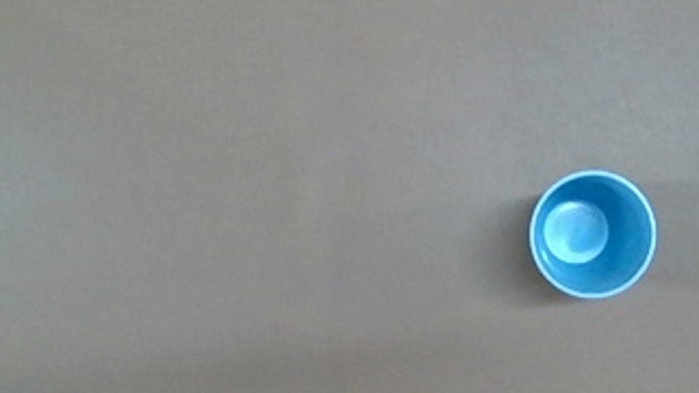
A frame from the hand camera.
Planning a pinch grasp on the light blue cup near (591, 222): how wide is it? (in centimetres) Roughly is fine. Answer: 9
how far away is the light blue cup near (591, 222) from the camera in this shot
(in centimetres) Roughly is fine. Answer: 62
